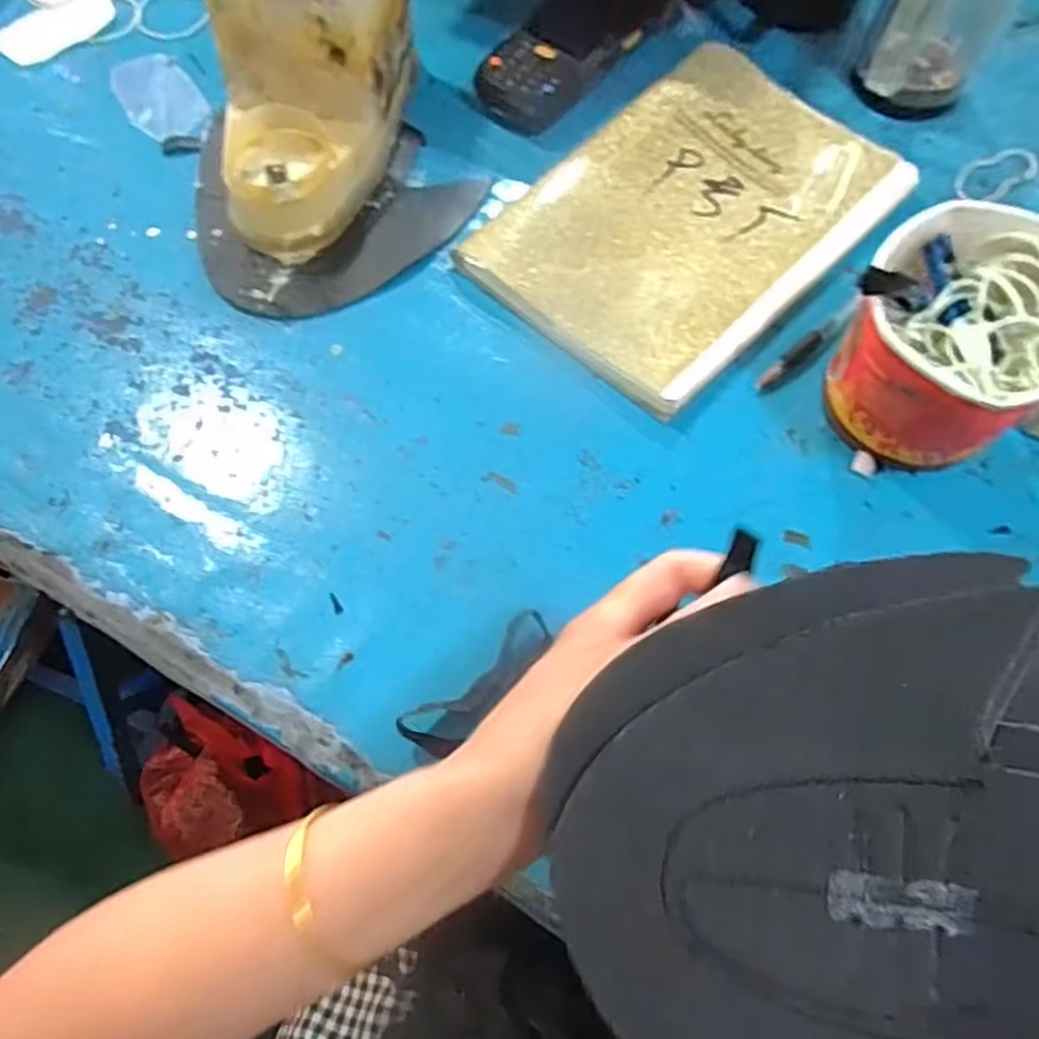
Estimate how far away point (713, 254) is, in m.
0.487
